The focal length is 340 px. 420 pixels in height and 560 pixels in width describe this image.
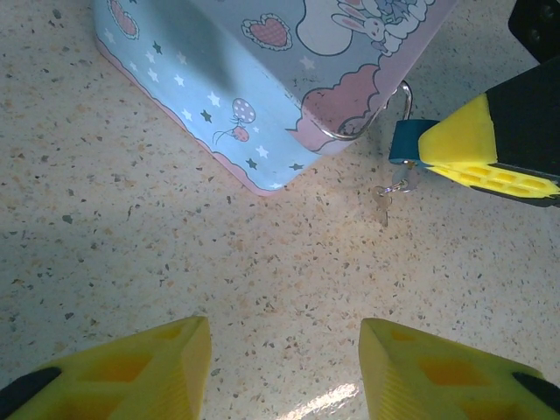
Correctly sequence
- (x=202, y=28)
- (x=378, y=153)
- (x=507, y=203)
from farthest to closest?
1. (x=507, y=203)
2. (x=378, y=153)
3. (x=202, y=28)

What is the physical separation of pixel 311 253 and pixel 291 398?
0.073m

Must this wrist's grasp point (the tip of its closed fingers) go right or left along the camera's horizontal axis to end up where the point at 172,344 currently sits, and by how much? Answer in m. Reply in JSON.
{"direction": "left", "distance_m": 0.025}

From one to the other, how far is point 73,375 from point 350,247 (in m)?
0.162

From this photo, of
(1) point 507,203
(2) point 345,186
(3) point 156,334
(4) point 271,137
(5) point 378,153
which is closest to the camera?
(3) point 156,334

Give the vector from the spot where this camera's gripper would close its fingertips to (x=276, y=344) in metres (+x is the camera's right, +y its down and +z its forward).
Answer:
(-0.003, 0.032, 0.074)

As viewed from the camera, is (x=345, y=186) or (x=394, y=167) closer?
(x=345, y=186)

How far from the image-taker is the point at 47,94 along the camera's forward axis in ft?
0.510

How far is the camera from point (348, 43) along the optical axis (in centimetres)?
13.7

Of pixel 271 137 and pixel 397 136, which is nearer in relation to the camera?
pixel 271 137

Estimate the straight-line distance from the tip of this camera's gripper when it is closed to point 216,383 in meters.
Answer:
0.078

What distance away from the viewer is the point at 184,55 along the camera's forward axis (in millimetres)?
132

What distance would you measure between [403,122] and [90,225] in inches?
6.62

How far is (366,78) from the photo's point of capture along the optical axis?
135 millimetres

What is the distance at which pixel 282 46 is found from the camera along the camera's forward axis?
0.122 m

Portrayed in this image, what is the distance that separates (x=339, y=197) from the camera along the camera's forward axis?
210 mm

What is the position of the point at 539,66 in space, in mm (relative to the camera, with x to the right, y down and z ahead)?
(117, -64, 152)

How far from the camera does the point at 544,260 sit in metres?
0.283

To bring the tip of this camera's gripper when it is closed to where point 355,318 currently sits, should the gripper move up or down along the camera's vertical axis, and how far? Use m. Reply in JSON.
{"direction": "down", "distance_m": 0.027}

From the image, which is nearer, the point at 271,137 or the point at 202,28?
the point at 202,28

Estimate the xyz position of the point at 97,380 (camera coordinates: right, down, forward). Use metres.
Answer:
(-0.035, 0.032, 0.064)

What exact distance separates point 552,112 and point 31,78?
233 millimetres

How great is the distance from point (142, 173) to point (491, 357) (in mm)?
152

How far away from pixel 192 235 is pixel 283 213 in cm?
5.2

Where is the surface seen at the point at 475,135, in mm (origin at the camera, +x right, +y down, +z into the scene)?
(91, -35, 157)

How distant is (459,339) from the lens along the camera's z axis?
21.8 cm

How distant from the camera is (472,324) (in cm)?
22.7
